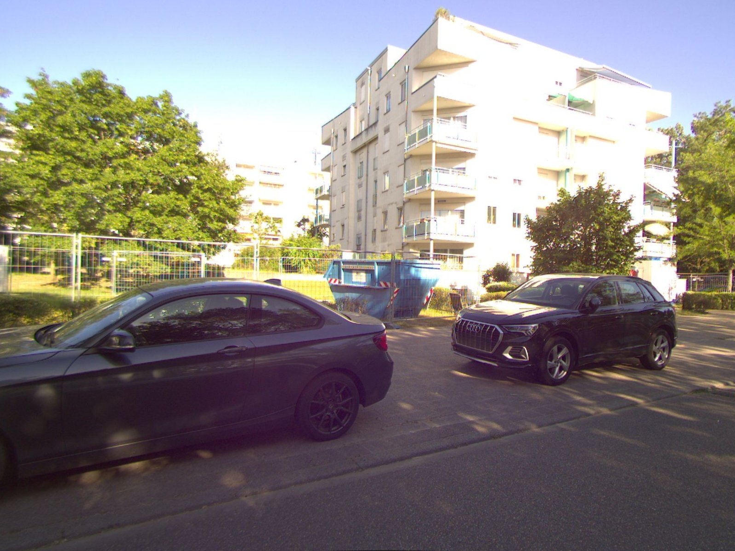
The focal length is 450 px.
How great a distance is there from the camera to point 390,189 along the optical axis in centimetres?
3169

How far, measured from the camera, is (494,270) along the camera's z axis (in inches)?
905

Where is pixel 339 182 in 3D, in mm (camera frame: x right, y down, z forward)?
(-2503, -8096, 41152)

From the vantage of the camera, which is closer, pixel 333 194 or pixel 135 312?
pixel 135 312

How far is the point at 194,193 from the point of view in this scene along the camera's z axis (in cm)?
2434

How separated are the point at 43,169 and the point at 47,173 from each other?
169cm

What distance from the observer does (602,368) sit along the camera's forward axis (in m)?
7.43

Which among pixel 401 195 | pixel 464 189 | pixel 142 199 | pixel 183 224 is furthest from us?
pixel 401 195

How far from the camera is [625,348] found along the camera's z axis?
7.47 m

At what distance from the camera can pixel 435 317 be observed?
13.8 m

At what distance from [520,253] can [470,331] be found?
25.1 m

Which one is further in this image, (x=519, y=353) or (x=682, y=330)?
(x=682, y=330)

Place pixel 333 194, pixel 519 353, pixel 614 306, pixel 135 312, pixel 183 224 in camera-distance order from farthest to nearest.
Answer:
pixel 333 194 → pixel 183 224 → pixel 614 306 → pixel 519 353 → pixel 135 312

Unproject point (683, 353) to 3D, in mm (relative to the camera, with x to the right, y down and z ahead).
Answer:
(6514, 1534, 9035)

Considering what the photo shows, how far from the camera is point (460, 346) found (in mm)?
6837

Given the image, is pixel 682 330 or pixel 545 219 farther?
pixel 545 219

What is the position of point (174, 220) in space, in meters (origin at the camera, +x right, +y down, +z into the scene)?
(-9.36, -2.58, 22.46)

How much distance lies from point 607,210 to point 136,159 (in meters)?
21.0

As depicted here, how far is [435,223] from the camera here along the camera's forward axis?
26305 millimetres

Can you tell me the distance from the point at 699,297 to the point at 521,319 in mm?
20151

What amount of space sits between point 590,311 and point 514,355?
1.62 metres

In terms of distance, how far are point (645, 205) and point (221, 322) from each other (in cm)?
3779

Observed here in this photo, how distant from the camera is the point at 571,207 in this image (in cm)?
1763
